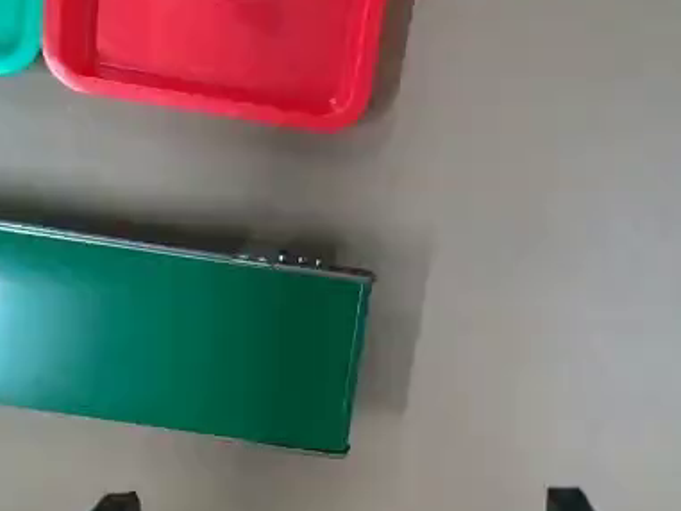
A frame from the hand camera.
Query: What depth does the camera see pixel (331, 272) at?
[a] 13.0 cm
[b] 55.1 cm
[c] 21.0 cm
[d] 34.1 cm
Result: [b]
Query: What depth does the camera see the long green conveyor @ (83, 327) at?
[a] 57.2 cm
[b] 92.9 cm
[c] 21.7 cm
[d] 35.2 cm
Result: [a]
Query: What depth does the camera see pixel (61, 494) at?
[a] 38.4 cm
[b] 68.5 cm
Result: [b]
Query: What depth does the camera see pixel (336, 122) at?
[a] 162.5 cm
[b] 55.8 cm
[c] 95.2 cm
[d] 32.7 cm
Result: [b]
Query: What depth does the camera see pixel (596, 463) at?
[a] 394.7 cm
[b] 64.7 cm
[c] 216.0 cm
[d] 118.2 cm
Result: [b]
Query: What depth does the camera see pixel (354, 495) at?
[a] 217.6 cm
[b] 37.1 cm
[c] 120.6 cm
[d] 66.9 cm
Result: [d]
